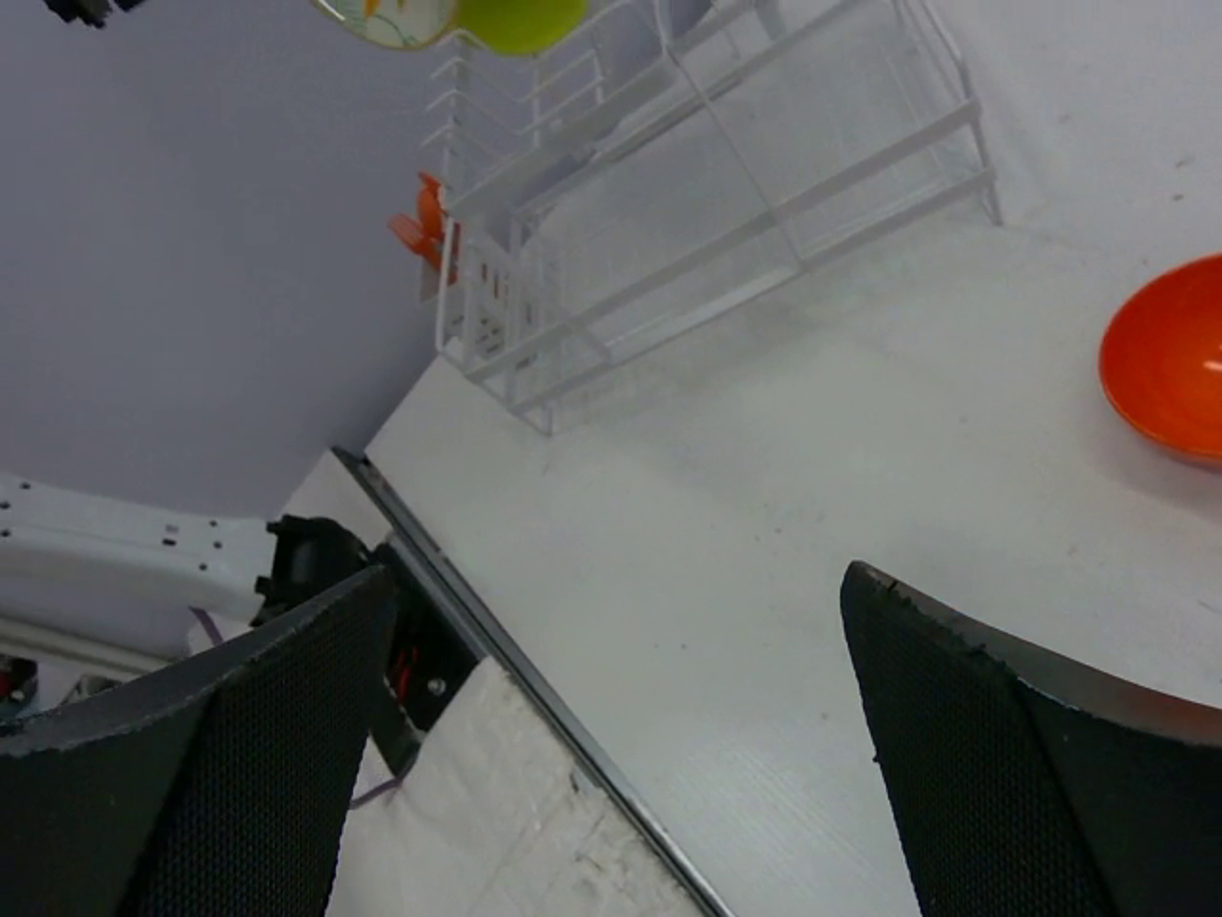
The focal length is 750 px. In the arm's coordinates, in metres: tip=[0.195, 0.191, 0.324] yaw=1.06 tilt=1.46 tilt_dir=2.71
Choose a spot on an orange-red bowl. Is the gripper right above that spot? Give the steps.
Orange-red bowl: pixel (1159, 354)
Where the gripper would land: (972, 783)
Gap right in the picture ≈ 0.141 m
Gap up in the picture ≈ 0.184 m
Picture right, in the arm's axes = (cos(yaw), sin(yaw)) = (cos(1.06), sin(1.06)) = (0.489, 0.872)
Picture up, in the arm's axes = (-sin(yaw), cos(yaw)) = (-0.872, 0.489)
Move = gap right × picture right + gap up × picture up = 0.141 × (0.489, 0.872) + 0.184 × (-0.872, 0.489) = (-0.091, 0.213) m
Goal = tip + move = (0.195, 0.191) + (-0.091, 0.213) = (0.104, 0.404) m
Distance to move = √((-0.091)² + 0.213²) = 0.232 m
Lined up (within 0.02 m)? 0.232 ≥ 0.02, so no
